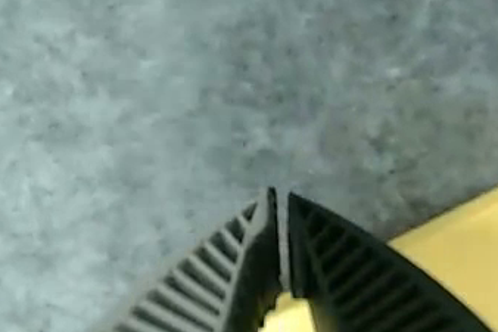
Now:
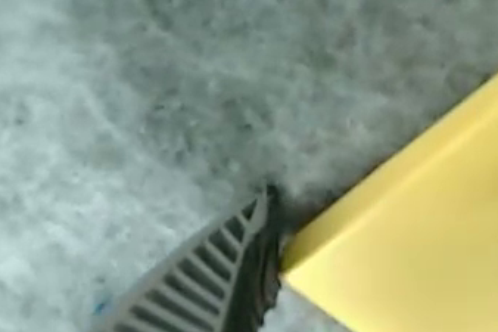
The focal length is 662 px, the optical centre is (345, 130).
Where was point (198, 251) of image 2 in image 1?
on the gripper
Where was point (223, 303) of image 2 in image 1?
on the gripper
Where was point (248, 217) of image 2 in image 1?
on the gripper
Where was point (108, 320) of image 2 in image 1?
on the gripper
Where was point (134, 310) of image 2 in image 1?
on the gripper
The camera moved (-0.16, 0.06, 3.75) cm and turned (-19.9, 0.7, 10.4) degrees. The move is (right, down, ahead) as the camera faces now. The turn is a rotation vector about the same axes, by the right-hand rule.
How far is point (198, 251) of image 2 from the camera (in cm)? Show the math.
Same point in image 1: it moves with the camera, so can't triangulate
Depth ≈ 10.5 cm
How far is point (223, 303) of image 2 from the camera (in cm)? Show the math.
Same point in image 1: it moves with the camera, so can't triangulate
Depth ≈ 9.7 cm
